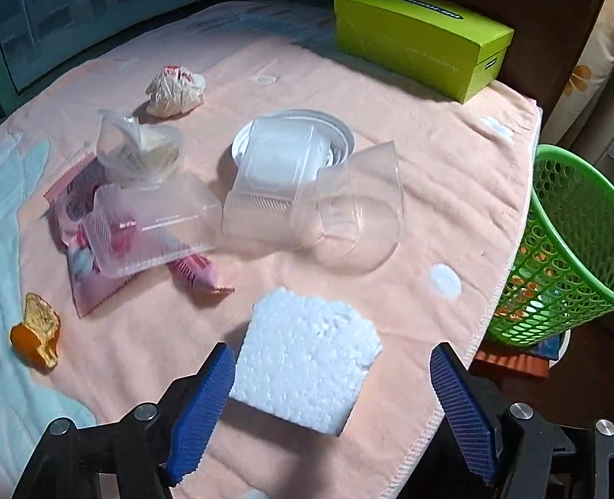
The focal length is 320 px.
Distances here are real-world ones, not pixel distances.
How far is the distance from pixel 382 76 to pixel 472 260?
27.5 centimetres

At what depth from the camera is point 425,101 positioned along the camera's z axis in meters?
0.324

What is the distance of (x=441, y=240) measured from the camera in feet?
0.701

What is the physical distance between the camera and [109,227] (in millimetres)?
153

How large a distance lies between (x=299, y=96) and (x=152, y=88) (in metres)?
0.156

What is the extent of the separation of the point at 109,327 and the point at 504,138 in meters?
0.403

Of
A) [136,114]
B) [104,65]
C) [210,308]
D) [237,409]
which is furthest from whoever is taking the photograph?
[104,65]

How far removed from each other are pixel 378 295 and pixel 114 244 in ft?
0.510

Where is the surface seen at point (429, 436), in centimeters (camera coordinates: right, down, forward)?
(6.4, 9.9, 14.3)

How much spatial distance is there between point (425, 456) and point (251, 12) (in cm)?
78.3

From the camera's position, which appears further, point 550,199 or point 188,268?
point 550,199

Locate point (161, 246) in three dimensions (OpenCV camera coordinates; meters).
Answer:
(-0.083, -0.002, 0.172)

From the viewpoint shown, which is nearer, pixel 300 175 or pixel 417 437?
pixel 417 437

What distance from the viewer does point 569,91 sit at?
0.504m

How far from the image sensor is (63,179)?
0.216 metres

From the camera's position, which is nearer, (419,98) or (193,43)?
(419,98)

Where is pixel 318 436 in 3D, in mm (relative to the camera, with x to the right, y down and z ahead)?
(5, 94, 144)

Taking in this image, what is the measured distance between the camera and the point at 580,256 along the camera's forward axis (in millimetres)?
418

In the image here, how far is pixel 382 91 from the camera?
1.091 feet

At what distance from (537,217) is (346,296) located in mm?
247

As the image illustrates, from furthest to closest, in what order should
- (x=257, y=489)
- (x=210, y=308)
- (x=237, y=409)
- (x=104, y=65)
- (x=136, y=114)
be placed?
1. (x=104, y=65)
2. (x=136, y=114)
3. (x=210, y=308)
4. (x=237, y=409)
5. (x=257, y=489)

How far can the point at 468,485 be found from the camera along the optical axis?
0.193 metres

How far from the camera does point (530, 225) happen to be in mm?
293
